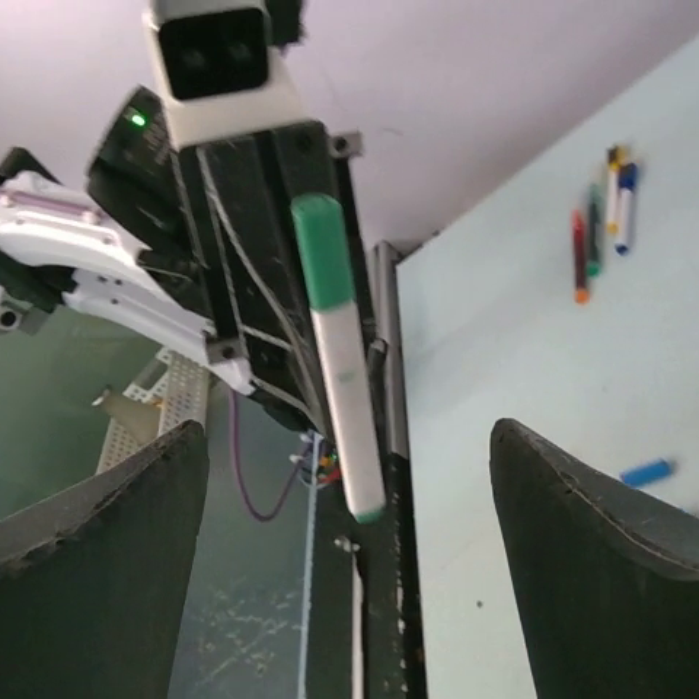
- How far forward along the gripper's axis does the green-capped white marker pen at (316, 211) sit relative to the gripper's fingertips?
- approx. 5.1 cm
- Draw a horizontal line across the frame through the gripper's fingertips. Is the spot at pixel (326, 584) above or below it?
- below
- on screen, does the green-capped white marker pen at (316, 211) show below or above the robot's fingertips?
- above
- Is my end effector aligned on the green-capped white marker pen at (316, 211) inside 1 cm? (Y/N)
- N
